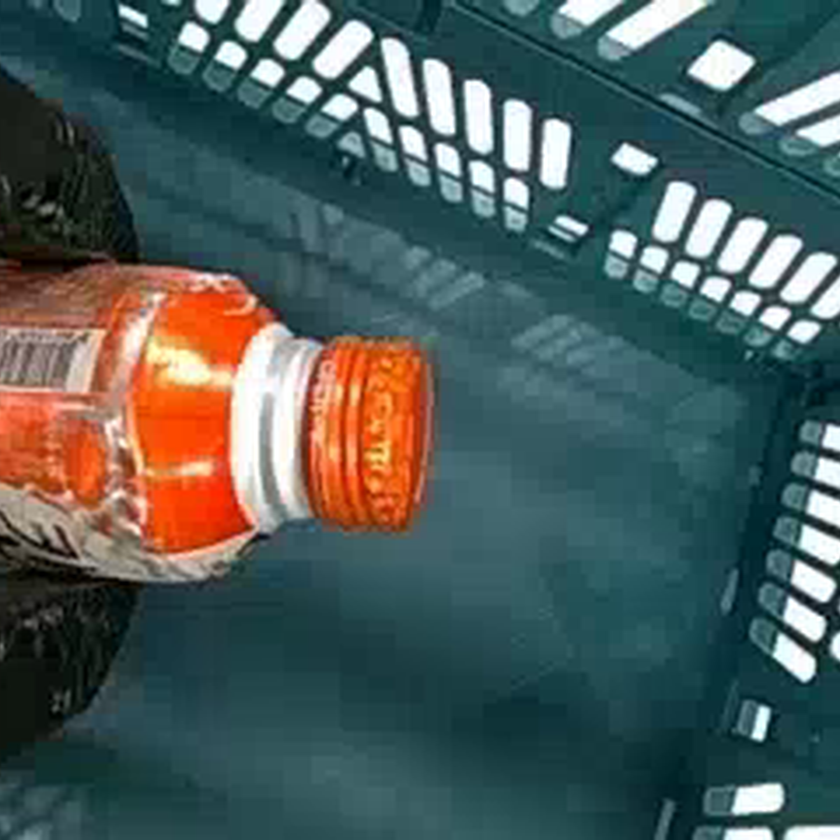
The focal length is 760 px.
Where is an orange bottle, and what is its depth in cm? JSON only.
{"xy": [50, 418], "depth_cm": 14.2}
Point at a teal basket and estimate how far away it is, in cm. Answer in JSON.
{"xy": [813, 197], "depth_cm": 21.8}
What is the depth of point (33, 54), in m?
0.288
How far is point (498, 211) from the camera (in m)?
0.287
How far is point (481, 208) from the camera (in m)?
0.288
